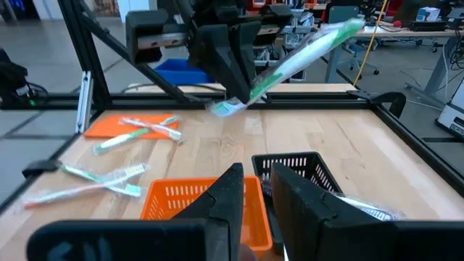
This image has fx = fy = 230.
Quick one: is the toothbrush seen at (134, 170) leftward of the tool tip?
yep

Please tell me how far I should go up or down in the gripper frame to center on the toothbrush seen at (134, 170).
down by 14.6 cm

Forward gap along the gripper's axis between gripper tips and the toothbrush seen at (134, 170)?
25.3 cm

